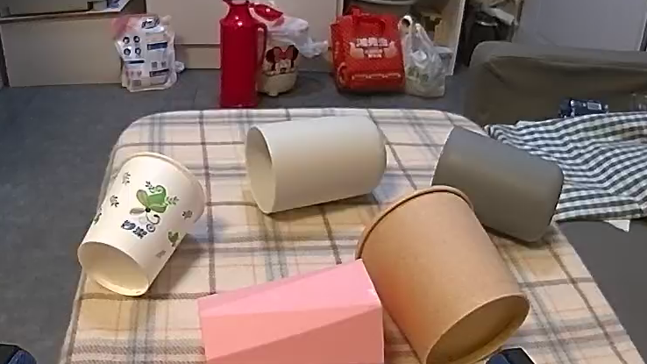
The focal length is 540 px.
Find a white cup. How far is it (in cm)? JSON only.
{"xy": [154, 201], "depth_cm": 35.9}
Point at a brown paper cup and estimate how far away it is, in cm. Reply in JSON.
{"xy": [437, 272], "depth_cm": 29.8}
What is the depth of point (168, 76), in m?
1.87
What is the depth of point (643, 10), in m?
1.21
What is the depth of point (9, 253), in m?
1.16
